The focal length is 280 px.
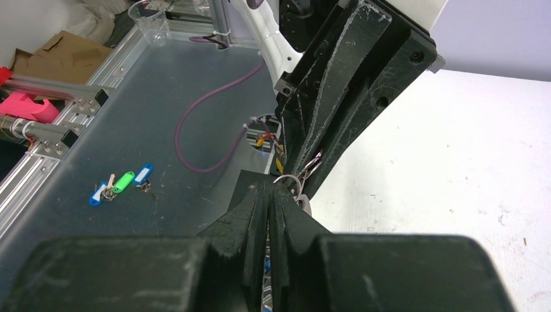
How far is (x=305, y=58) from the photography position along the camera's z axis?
21.2 cm

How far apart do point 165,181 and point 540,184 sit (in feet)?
2.217

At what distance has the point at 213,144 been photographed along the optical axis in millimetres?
573

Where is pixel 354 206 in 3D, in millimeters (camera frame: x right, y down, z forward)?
(140, 88, 488)

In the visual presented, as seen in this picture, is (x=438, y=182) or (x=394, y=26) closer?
(x=394, y=26)

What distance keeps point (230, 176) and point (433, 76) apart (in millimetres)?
517

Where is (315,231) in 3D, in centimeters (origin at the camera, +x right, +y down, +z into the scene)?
(1.3, 2.3, 8.5)

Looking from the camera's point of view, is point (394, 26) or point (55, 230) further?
point (55, 230)

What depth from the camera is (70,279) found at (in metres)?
0.032

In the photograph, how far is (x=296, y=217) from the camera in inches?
3.82

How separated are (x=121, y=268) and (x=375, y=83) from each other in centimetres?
17.1

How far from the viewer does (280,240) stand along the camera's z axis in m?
0.090

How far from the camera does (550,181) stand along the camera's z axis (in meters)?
0.493

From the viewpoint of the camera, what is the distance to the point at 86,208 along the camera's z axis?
1.675 feet

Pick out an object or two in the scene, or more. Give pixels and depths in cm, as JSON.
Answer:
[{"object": "plastic cup", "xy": [148, 14], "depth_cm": 77.9}]

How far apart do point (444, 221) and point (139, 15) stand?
35.08 inches

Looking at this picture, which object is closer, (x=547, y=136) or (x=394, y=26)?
(x=394, y=26)

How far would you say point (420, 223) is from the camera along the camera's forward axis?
465 mm
